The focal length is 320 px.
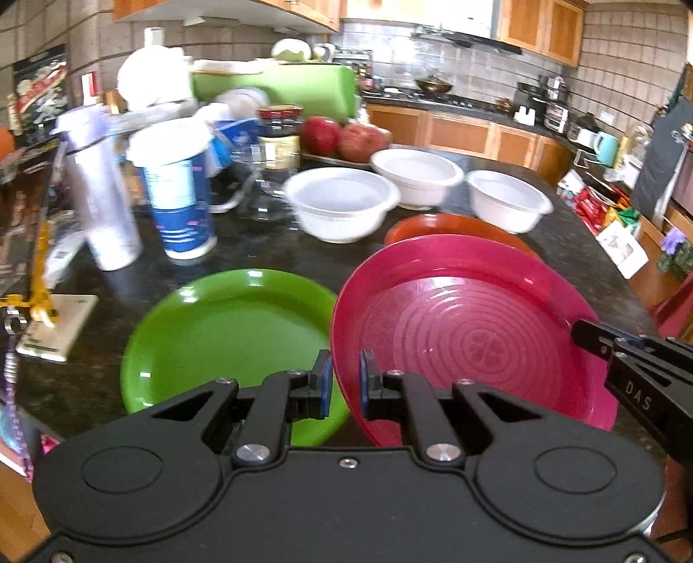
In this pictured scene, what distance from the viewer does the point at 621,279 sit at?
1.236ft

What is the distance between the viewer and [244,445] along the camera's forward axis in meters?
0.06

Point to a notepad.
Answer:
(60, 327)

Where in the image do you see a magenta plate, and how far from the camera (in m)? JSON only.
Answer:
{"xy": [472, 329], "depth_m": 0.198}

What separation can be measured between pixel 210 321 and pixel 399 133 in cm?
265.2

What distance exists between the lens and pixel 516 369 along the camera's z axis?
0.18 m

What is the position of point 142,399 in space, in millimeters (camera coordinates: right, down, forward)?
(-159, 90, 197)

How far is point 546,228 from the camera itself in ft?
1.54

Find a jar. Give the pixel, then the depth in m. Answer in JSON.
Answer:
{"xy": [280, 139], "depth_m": 0.433}

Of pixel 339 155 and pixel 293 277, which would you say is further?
pixel 339 155

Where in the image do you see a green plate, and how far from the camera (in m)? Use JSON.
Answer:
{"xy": [225, 334], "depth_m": 0.269}

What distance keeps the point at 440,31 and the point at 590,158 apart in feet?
5.22

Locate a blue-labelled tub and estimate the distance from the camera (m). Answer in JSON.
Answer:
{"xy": [178, 191], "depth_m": 0.293}

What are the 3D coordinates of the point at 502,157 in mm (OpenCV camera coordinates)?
(1359, -1121, 2525)

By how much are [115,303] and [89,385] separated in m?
0.11

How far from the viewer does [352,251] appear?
1.250ft

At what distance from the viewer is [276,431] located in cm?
6.7

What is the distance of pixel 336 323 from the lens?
0.568 feet

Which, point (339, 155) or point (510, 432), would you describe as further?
point (339, 155)

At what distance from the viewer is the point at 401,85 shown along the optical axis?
2.76 m

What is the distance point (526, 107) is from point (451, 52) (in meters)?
0.89

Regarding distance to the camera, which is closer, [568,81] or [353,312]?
[353,312]
